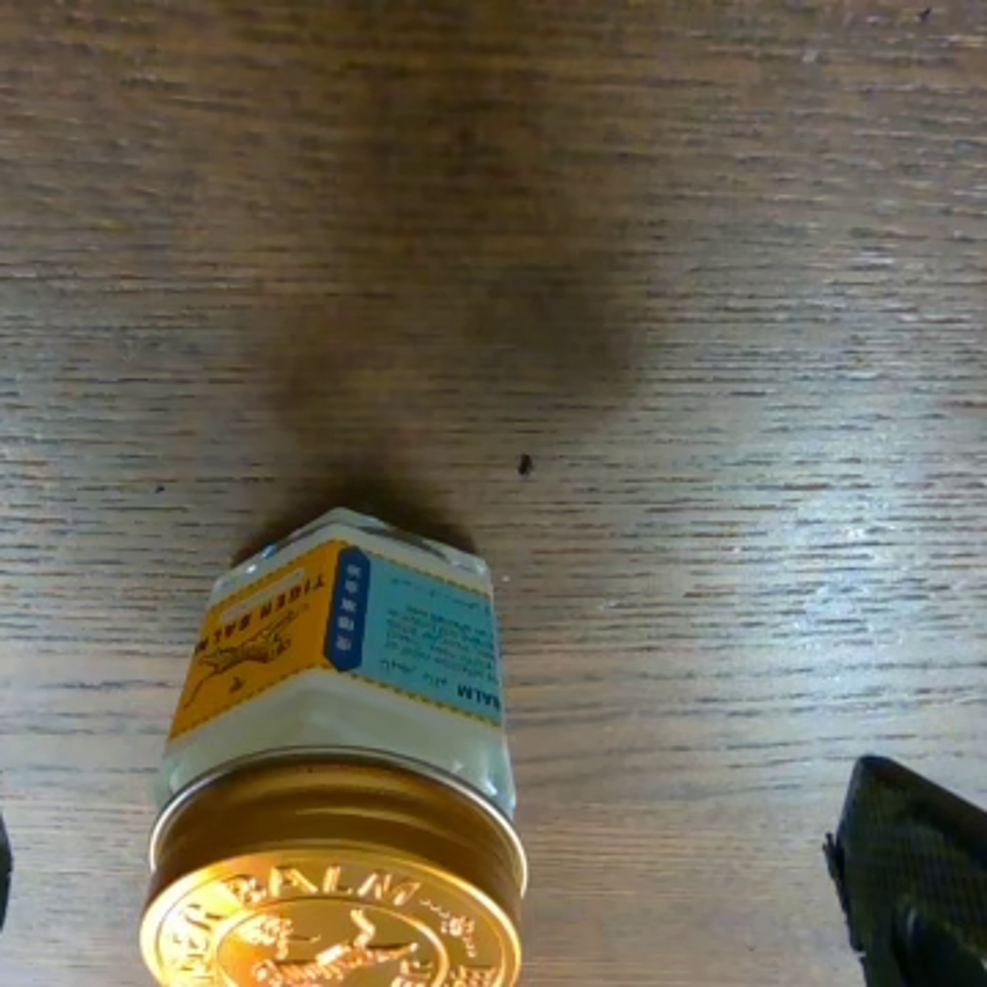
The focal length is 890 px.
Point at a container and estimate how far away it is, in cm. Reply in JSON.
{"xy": [338, 854], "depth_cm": 8.1}
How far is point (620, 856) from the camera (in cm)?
16.7
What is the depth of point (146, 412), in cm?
11.4
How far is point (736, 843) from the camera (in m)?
0.164
